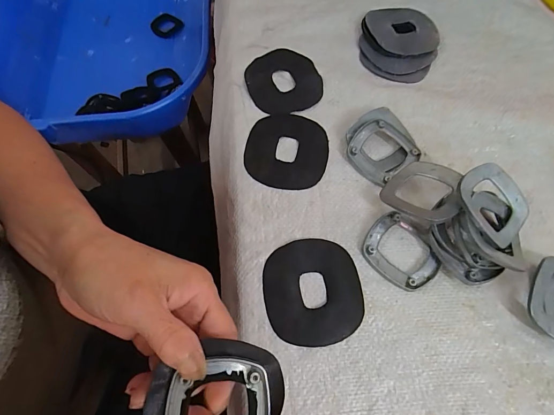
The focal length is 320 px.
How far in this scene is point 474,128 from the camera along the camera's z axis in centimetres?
32.2

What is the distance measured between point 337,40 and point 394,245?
253mm

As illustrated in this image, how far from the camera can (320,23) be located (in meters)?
0.388

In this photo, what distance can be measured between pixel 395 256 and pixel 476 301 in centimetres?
7.0

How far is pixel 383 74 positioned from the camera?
35.3 cm

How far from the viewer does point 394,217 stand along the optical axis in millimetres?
281

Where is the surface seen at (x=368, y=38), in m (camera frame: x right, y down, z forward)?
(0.104, -0.192, 0.367)

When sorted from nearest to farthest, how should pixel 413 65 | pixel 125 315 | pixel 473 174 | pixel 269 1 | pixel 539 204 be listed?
pixel 125 315 < pixel 473 174 < pixel 539 204 < pixel 413 65 < pixel 269 1

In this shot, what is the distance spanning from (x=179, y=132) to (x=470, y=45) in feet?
1.882

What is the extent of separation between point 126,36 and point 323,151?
639 millimetres

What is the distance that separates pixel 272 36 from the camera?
1.204ft

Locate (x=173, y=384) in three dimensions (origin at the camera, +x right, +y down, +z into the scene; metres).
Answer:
(-0.057, 0.098, 0.179)

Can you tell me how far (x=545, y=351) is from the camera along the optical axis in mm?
247

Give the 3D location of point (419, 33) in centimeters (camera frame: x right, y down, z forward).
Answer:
(16.3, -19.9, 37.0)

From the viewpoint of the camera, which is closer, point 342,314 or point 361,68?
point 342,314

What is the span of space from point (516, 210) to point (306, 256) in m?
0.174

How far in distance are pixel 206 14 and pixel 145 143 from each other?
715mm

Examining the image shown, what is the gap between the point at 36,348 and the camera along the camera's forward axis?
8.86 inches

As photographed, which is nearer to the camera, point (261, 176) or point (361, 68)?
point (261, 176)

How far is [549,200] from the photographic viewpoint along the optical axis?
298 mm

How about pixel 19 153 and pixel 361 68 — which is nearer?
pixel 19 153

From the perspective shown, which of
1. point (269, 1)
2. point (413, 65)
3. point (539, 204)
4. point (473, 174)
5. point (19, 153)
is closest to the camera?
point (19, 153)

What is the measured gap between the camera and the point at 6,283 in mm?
223
